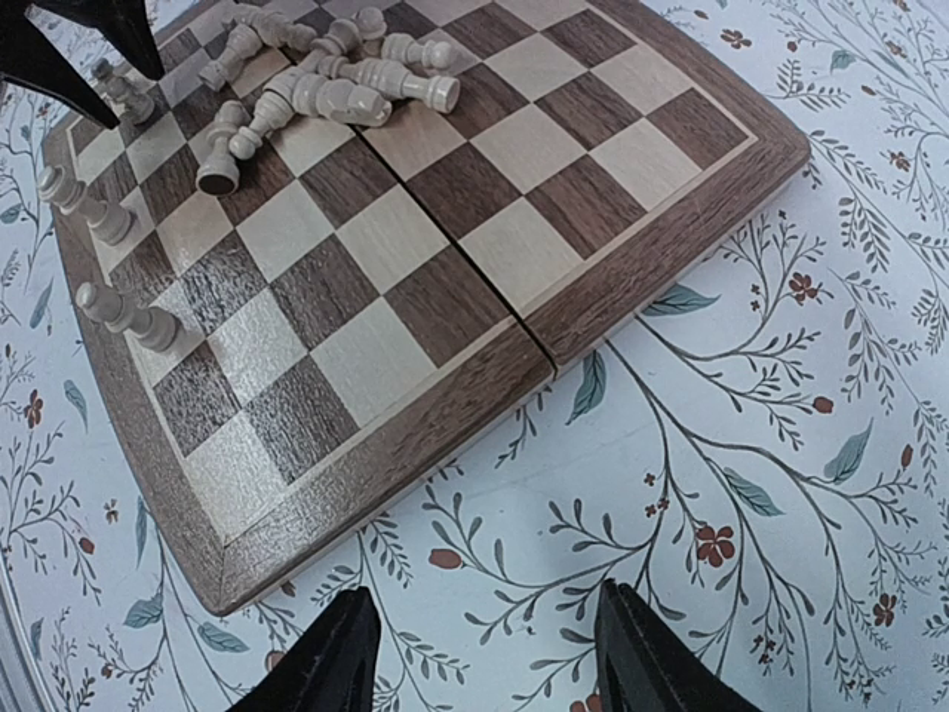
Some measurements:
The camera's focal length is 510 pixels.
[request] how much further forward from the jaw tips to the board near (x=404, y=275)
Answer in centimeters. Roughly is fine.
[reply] About 9 cm
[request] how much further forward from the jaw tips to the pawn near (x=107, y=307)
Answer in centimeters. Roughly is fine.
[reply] About 6 cm
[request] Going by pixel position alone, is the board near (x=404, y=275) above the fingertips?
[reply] Yes
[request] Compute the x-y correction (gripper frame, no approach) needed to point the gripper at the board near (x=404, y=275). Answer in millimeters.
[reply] Left 24 mm and up 42 mm
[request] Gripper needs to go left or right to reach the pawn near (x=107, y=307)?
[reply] Left
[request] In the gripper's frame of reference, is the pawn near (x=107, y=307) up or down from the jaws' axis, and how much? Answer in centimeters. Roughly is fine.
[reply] Up 4 cm
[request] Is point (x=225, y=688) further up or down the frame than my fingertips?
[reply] Down
